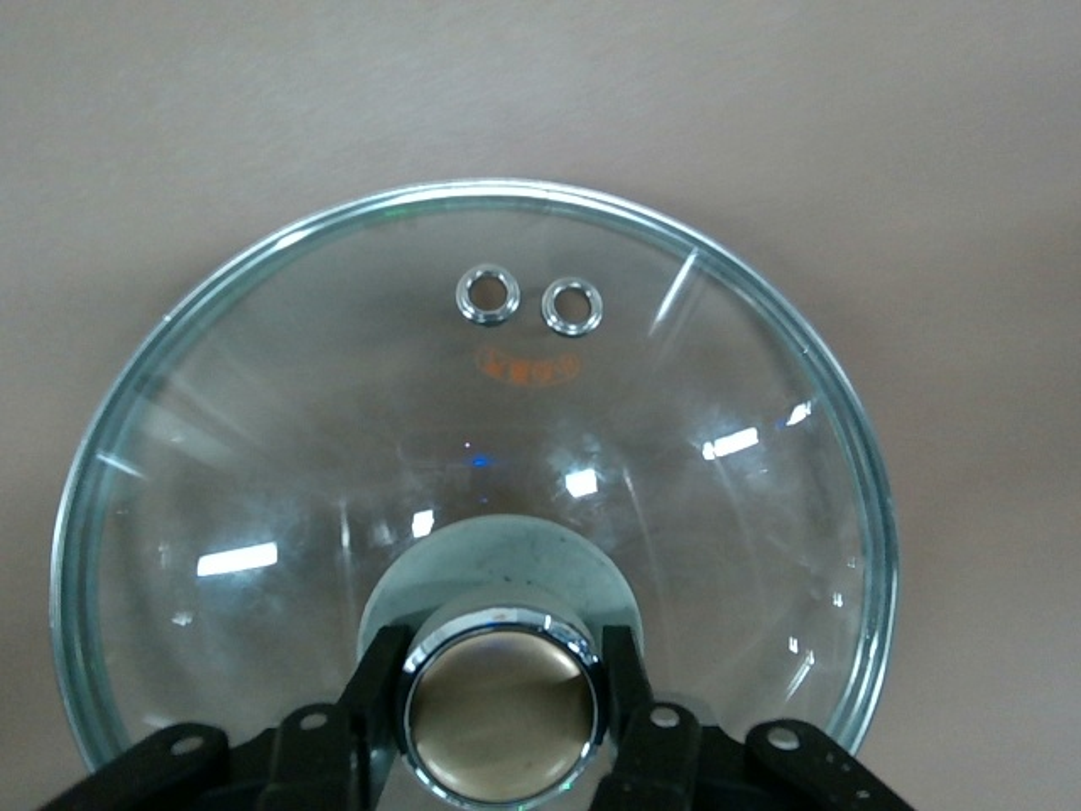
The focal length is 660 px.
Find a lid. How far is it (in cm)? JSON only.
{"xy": [426, 359], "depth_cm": 17.8}
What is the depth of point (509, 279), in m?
0.176
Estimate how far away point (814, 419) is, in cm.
19.8
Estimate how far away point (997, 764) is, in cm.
28.4
